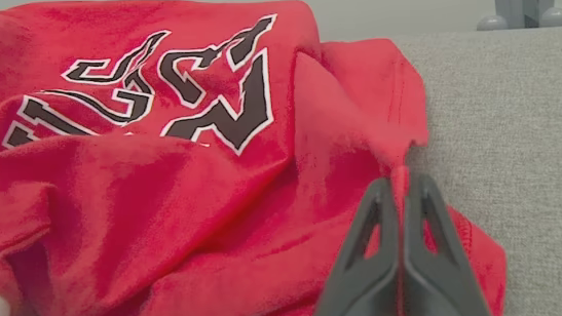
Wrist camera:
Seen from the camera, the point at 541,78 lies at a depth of 9.7 inches.
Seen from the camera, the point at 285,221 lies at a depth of 7.6 inches.
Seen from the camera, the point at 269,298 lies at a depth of 6.0 inches.
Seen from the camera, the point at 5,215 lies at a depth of 7.0 inches.
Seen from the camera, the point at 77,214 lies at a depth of 7.4 inches.
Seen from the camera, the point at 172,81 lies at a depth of 11.0 inches.
